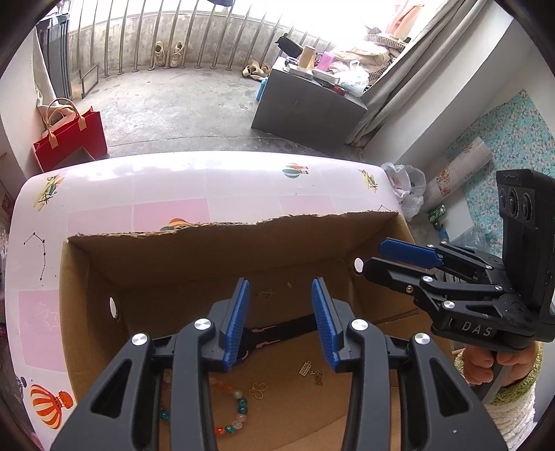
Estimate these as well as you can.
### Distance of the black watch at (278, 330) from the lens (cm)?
about 20.8 centimetres

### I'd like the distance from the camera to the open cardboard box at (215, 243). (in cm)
about 14.9 centimetres

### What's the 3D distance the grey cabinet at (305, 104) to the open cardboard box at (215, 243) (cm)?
about 109.5 centimetres

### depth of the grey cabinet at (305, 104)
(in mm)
about 975 millimetres

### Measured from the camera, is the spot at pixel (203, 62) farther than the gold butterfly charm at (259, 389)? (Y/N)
Y

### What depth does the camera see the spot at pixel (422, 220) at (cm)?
about 135.9 centimetres

